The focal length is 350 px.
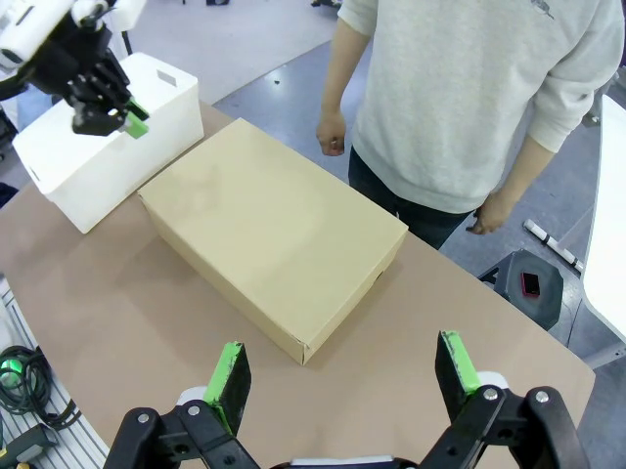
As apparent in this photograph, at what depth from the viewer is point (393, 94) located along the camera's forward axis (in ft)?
1.867

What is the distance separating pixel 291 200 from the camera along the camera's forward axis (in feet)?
1.581

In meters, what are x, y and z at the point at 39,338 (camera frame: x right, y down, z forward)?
(-0.476, 0.166, 0.475)

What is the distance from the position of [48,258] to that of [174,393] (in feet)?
1.232

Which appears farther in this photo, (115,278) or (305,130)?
(305,130)

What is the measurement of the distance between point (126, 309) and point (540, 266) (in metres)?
1.286

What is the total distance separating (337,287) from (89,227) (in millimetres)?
485

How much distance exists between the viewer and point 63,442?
489mm

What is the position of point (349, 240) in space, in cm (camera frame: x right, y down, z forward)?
(4.9, -0.4, 45.2)

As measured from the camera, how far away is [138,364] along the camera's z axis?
47.3cm

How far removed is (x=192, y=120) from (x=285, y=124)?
1570mm

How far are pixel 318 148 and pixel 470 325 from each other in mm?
1678

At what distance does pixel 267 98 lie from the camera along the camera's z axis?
2.275 meters

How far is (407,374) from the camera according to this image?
18.98 inches

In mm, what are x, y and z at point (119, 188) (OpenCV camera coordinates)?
(-360, -105, 595)

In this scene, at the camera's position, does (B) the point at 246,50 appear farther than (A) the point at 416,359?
Yes

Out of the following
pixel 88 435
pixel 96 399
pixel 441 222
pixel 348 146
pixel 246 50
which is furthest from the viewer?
pixel 246 50

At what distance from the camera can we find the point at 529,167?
565 millimetres

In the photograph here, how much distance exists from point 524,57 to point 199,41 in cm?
304.9

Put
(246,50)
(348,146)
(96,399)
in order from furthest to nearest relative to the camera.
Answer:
(246,50), (348,146), (96,399)

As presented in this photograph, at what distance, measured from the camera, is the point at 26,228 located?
0.585 m

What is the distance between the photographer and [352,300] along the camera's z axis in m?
0.450

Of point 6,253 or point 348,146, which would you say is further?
point 348,146
